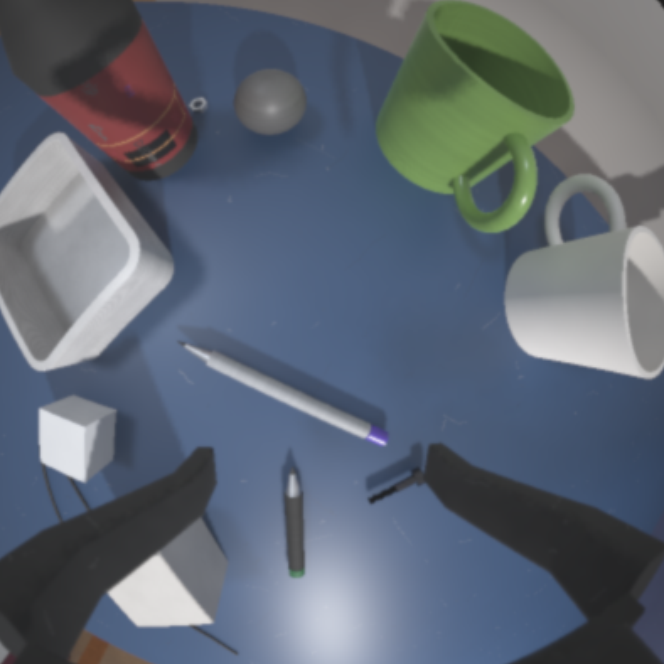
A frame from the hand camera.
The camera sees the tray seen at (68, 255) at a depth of fourteen centimetres.
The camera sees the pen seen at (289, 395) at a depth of sixteen centimetres.
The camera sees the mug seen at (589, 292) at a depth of twelve centimetres.
